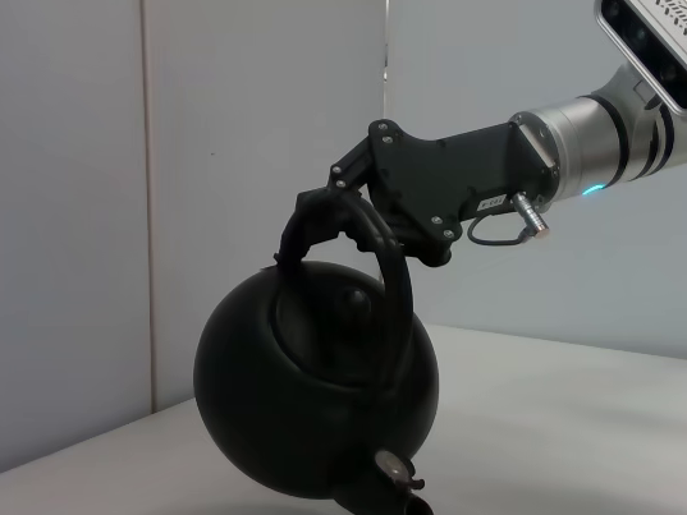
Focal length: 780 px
Camera-to-spot at pixel <223, 56> range? Give it in millimeters. No need to be exact.
Answer:
687 mm
Can you tell me whether the spot at pixel <32, 132> or the tilted teapot near <315, 394> is closer to the camera?
Answer:
the tilted teapot near <315, 394>
What distance is the spot at pixel <566, 514> from the camera at? Give it in millimeters. No need to be exact.
Answer:
466 mm
Report the depth value at the spot at pixel <206, 453>. Give it in millimeters. No need to be exact.
Answer:
558 mm
How much larger is the depth of the spot at pixel <599, 507> than that of the spot at pixel <408, 212>? Give it in millimeters. No need to be exact.
Answer:
105 mm
What is the depth value of the spot at pixel <447, 350>? Give it in millimeters. No need to be exact.
Answer:
856 mm
